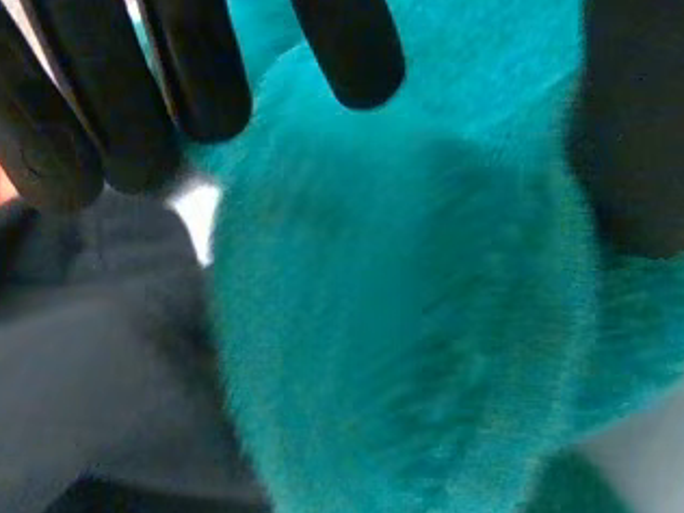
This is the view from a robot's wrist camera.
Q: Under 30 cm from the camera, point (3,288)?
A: yes
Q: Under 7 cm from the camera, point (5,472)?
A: no
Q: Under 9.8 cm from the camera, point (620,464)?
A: no
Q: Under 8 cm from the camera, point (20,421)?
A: no
